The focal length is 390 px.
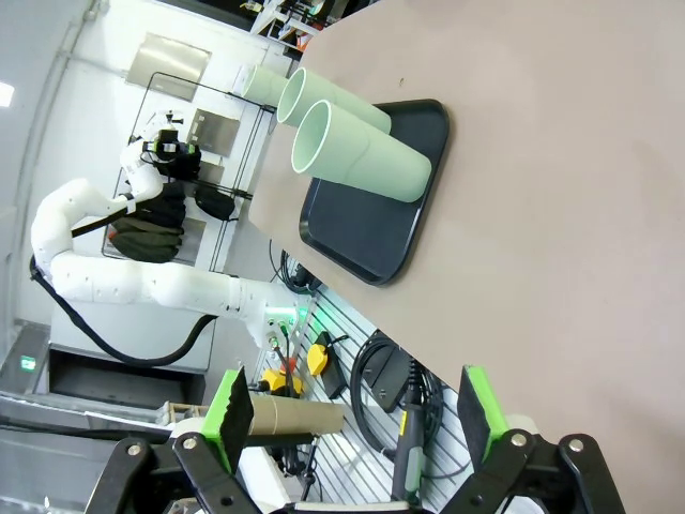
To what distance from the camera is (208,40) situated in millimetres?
3580

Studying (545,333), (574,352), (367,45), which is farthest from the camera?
(367,45)

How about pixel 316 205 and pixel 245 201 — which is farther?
pixel 245 201

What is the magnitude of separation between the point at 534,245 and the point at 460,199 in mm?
117

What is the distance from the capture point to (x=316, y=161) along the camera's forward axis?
0.389m

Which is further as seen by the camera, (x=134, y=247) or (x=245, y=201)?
(x=245, y=201)

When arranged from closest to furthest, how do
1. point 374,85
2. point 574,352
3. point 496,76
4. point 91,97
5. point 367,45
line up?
point 574,352, point 496,76, point 374,85, point 367,45, point 91,97

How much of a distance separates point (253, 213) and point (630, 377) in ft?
3.279

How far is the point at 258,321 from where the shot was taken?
973 mm

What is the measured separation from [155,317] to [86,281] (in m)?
3.768

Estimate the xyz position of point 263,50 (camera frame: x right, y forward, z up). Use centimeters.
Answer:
(-90.7, 384.1, 244.3)

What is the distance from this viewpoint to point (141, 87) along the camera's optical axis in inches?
135.81

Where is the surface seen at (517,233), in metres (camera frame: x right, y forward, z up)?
(0.167, 0.349, 0.033)

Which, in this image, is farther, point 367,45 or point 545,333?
point 367,45

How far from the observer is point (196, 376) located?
4.682 metres

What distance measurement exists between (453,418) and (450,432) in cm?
2.4

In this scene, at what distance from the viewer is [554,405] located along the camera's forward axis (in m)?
0.279

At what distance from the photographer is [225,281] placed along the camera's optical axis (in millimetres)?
933

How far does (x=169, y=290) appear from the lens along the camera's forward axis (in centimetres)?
83.9

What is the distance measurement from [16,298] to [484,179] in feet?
16.649

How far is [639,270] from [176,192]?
4.044m

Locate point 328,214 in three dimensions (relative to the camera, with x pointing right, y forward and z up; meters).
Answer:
(-0.029, 0.679, 0.094)

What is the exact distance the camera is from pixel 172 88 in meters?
3.585
